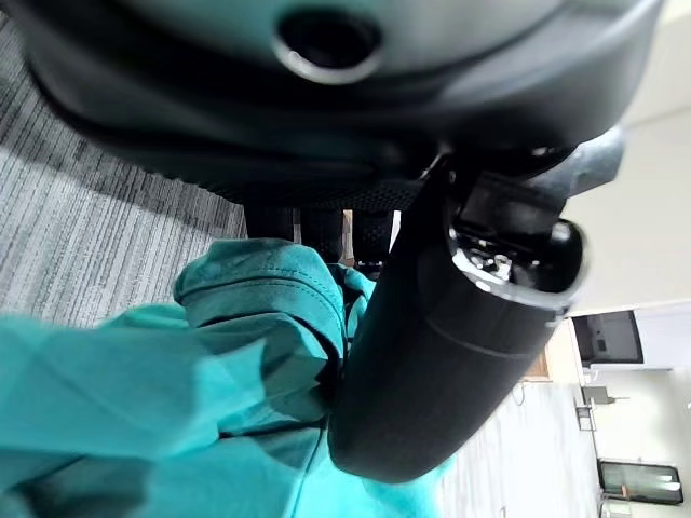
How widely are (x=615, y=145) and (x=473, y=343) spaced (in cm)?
5.3

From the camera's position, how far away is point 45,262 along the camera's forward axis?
529mm

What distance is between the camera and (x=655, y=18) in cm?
5.1

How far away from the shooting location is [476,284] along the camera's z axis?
2.50 inches

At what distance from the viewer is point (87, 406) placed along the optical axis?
0.283 ft

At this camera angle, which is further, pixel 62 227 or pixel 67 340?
pixel 62 227

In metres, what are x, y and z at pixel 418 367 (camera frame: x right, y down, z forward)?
(0.013, 0.022, 0.076)

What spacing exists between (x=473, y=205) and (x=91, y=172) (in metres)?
0.755

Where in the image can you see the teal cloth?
(183, 379)

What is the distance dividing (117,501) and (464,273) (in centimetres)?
13.4

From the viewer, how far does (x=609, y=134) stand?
0.070 meters

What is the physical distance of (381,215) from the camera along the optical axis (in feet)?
0.423

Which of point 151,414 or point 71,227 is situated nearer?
point 151,414

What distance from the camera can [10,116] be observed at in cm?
51.4

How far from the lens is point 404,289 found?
2.89 inches

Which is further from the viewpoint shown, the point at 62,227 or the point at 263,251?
the point at 62,227

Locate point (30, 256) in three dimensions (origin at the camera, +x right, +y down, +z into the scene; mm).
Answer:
(-525, -24, 516)

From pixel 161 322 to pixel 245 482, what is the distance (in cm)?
5.6
